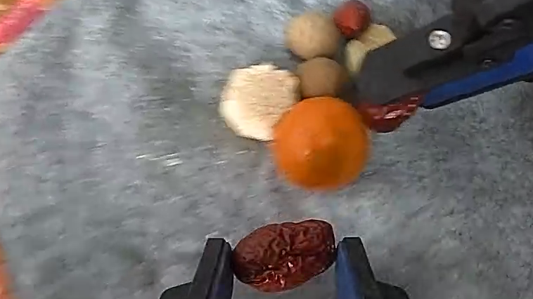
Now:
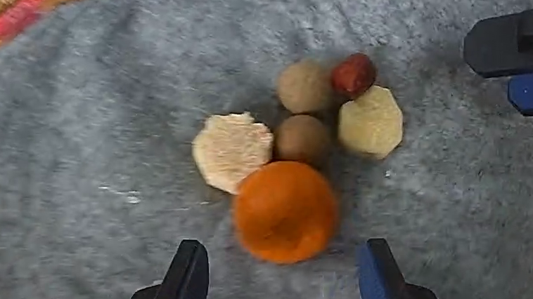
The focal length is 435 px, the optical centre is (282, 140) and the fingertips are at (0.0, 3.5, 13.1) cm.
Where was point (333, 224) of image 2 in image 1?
[366, 149]
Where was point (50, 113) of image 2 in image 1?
[73, 98]
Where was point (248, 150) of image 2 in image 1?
[277, 94]
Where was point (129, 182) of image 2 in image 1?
[165, 146]
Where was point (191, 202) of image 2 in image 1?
[228, 154]
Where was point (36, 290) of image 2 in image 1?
[90, 271]
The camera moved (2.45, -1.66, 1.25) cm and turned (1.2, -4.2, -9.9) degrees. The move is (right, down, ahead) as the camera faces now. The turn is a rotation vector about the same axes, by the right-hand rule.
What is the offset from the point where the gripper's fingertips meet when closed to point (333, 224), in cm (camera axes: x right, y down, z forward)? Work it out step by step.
In image 1: (366, 149)
Lens distortion: small
With the camera's turn undone = (366, 149) rotated by (-1.2, 4.2, 9.9) degrees = (396, 176)
Disparity in x = 396 - 333 = 63 px
Pixels from centre = 396 - 282 = 114 px
Depth = (focal length × move right - pixels from centre × move ahead) / disparity = (435 × 2.45 - 114 × 1.25) / 63 = (1065.75 - 142.5) / 63 = 923.25 / 63 = 14.7 cm
Right of the camera = (x - centre x) × depth / focal length = (333 - 282) × 14.7 / 435 = 1.7 cm
Down from the camera = (y - centre y) × depth / focal length = (224 - 140) × 14.7 / 435 = 2.8 cm
From the fingertips = (right, down, depth) - fingertips = (1.7, 2.8, 14.7) - (0.0, 3.5, 13.1) = (1.7, -0.7, 1.6) cm
Between the fingers? no
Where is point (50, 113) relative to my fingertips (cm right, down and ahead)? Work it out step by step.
In image 1: (73, 98)
Lens distortion: too large to triangulate
Depth by eye ≈ 16.4 cm
Right of the camera ≈ -9.7 cm
Down from the camera ≈ -1.1 cm
From the fingertips = (right, down, depth) - fingertips = (-9.7, -1.1, 16.4) - (0.0, 3.5, 13.1) = (-9.7, -4.6, 3.3) cm
Between the fingers? no
